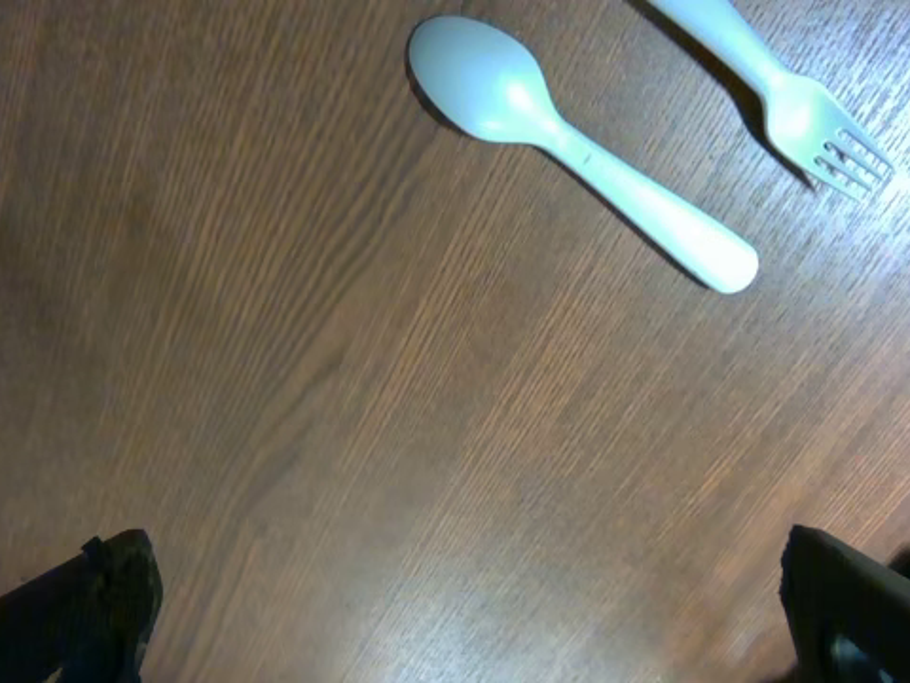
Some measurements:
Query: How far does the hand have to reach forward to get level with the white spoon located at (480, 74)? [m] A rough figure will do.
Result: roughly 0.16 m
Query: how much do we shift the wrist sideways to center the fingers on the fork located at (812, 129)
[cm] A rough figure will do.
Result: right: 13 cm
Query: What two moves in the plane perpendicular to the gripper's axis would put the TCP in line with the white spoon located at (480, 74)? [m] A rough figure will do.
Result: right: 0.01 m and up: 0.07 m
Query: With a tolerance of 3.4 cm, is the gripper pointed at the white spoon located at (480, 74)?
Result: no
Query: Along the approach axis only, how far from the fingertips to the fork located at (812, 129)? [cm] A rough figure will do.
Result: roughly 17 cm
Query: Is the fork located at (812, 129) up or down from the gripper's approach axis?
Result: up
